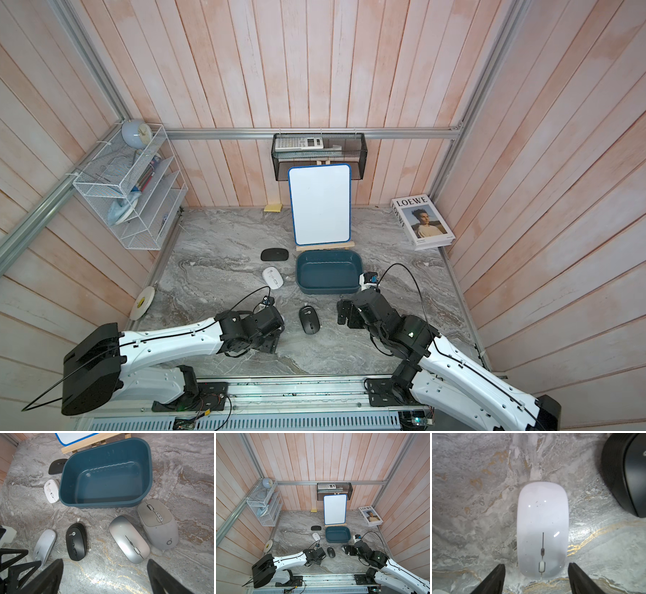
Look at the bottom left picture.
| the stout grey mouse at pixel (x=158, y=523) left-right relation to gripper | right |
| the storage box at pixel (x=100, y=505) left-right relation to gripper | left |
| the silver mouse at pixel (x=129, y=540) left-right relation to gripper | right |
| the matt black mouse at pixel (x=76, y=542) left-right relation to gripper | left |
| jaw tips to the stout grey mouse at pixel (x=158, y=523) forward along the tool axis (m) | 0.096 |
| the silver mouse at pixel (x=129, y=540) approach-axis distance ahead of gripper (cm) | 10.0 |
